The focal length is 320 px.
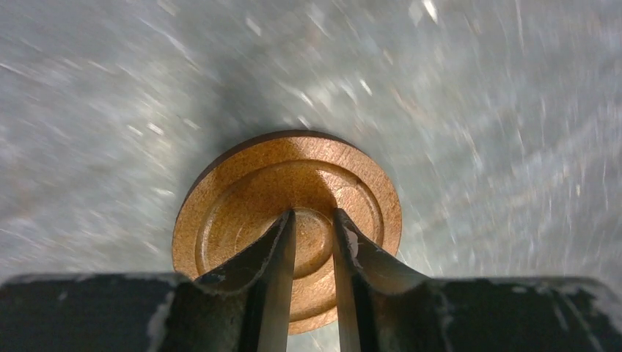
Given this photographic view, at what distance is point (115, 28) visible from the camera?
0.109 m

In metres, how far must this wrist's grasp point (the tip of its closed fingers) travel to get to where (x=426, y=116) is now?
0.073

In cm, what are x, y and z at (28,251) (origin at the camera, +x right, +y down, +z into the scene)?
(-11.9, 3.1, 13.0)

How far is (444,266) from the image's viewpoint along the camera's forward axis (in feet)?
0.641

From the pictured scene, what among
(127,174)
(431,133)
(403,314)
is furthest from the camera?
(431,133)

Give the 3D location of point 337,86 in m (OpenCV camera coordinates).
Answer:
(0.009, -0.039, 0.137)

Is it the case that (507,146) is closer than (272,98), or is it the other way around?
(272,98)

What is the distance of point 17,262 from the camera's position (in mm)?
131

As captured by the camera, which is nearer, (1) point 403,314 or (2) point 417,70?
(1) point 403,314

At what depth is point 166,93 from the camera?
0.121 meters

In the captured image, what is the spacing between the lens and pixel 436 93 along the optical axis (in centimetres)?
15.0

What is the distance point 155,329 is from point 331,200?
0.379 feet

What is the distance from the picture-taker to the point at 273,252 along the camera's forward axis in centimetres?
9.3

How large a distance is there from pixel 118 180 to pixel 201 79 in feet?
0.176

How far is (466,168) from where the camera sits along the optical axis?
171mm

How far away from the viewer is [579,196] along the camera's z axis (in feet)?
0.666

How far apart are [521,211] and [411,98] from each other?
0.111m

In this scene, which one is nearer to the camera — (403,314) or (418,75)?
(403,314)

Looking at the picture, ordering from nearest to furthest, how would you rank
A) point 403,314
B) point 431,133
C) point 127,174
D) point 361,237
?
1. point 403,314
2. point 361,237
3. point 127,174
4. point 431,133

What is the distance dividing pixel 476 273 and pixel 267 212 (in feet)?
0.490

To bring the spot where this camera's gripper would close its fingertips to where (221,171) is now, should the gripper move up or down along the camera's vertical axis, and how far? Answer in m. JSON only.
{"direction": "up", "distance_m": 0.021}

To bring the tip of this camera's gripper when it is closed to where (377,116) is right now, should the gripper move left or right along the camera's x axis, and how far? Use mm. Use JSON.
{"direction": "right", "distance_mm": 30}

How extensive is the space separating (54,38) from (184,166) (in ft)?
0.197

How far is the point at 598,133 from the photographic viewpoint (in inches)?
7.33

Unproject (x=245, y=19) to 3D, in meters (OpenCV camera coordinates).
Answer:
(-0.027, -0.059, 0.118)

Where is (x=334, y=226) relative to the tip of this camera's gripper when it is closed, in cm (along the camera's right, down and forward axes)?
(1.0, 0.2, -1.3)

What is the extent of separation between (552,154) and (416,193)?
89mm
